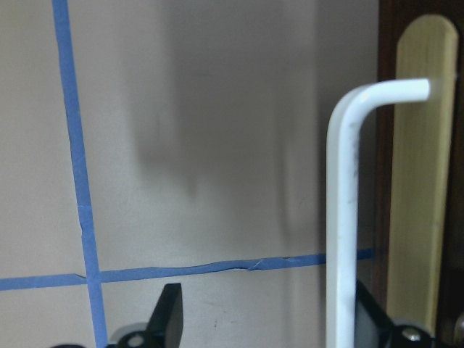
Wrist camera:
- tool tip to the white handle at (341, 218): 6.4 centimetres
